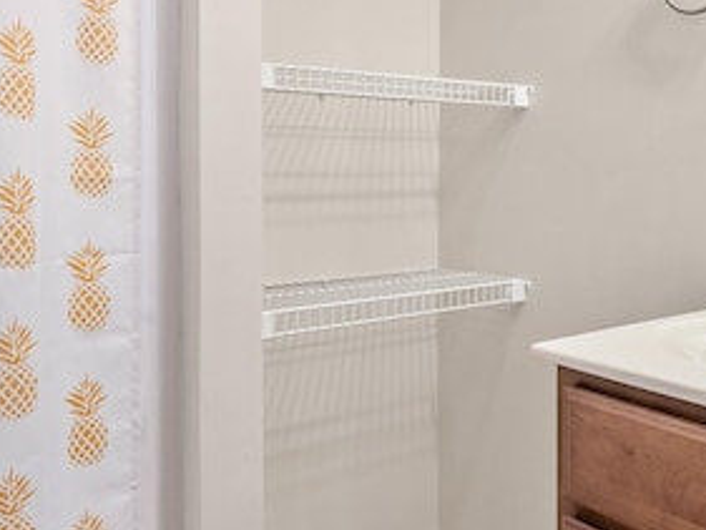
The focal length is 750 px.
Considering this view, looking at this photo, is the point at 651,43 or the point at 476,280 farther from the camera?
the point at 476,280

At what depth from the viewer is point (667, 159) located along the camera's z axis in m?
1.52

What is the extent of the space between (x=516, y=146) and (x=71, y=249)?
1100mm

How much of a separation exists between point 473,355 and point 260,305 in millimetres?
814

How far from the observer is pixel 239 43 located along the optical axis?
1.33 meters

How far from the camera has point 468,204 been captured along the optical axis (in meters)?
2.00

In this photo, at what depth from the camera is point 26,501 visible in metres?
1.17

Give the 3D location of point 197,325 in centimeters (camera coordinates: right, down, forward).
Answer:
(-27, 10, 133)

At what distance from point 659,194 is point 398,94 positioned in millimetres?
588

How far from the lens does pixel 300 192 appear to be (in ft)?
6.01

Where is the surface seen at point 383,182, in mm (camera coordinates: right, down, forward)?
(81, -222, 1976)

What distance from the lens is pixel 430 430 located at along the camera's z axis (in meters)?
2.14

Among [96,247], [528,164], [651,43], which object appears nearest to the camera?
[96,247]

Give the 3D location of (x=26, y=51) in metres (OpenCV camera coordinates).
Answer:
(-0.49, -0.32, 1.12)

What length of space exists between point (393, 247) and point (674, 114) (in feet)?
2.59

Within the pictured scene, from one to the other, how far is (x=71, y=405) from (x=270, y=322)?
1.24 feet

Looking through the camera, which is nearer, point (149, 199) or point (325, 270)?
point (149, 199)

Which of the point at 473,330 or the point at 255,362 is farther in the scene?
the point at 473,330

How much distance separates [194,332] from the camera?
1.34 m

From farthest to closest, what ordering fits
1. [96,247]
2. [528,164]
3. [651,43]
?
[528,164]
[651,43]
[96,247]

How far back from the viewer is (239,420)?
1391mm

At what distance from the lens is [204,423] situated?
1346 mm

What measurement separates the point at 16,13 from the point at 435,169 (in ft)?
4.01
